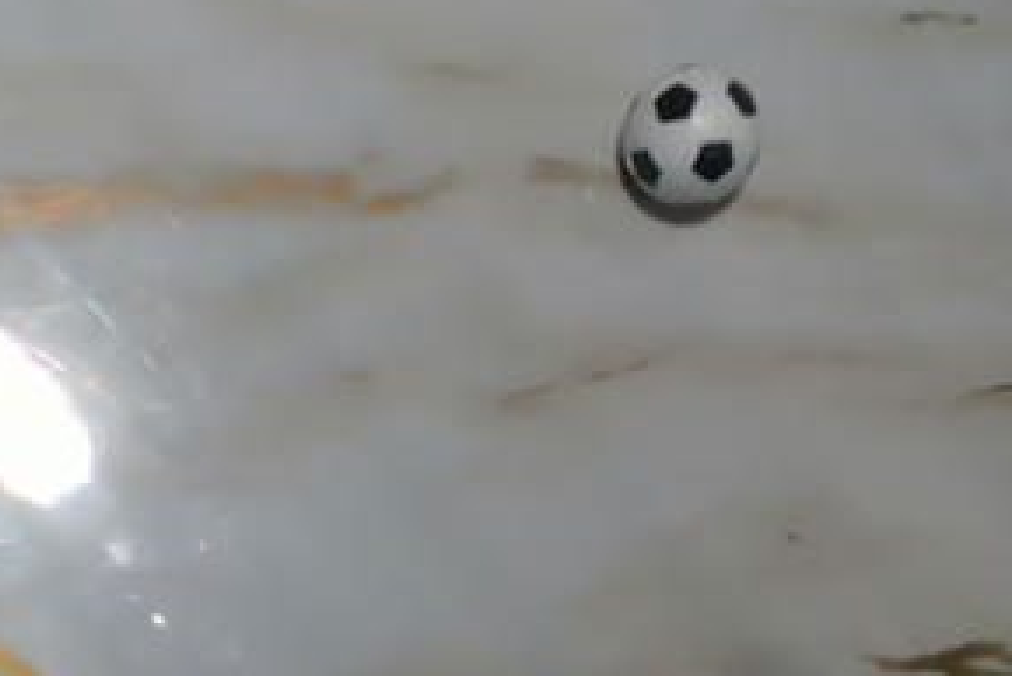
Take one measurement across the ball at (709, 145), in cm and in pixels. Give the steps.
True size ≈ 3.6 cm
Endpoints: (618, 145), (761, 145)
Size in pixels = 761 − 618 = 143 px
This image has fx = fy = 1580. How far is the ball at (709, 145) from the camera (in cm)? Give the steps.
Depth = focal length × true size ÷ size in pixels = 1580 × 3.6 ÷ 143 = 39.8 cm
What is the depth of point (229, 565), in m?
0.42
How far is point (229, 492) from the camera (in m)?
0.42
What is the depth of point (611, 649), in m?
0.43
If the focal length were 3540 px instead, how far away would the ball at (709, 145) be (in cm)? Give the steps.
Depth = focal length × true size ÷ size in pixels = 3540 × 3.6 ÷ 143 = 89.1 cm
